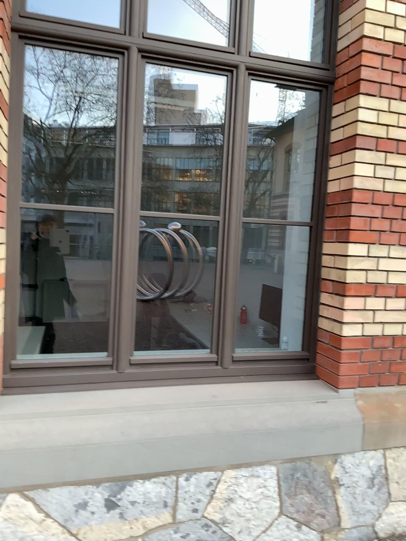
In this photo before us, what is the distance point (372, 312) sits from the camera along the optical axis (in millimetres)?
2439

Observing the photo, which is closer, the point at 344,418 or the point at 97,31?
the point at 97,31

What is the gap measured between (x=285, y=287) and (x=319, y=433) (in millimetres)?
969

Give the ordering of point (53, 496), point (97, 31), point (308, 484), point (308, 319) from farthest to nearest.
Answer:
point (308, 319), point (308, 484), point (97, 31), point (53, 496)

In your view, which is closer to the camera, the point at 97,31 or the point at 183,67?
the point at 97,31

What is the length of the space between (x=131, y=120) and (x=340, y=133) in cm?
111

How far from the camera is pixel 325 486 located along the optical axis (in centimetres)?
235

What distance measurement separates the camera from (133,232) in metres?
2.26

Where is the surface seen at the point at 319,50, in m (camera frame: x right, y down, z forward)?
(0.70, -1.29, 2.70)

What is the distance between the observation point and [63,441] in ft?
6.34

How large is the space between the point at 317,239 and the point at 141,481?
5.09 ft

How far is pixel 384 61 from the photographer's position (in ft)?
7.70

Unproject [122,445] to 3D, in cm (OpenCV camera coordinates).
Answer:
(-35, 81, 200)

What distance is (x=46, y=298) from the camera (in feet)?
15.2

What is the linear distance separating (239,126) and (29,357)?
1.62 m

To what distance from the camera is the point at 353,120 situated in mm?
2385

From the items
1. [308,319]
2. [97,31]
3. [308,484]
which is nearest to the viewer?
[97,31]

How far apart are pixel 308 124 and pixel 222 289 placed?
1.27 meters

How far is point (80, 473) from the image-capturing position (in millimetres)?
1964

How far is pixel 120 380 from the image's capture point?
2277mm

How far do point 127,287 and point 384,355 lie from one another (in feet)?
4.77

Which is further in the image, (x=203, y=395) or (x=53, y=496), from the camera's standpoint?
(x=203, y=395)

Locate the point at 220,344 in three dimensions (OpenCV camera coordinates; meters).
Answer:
(0.10, 0.44, 2.49)
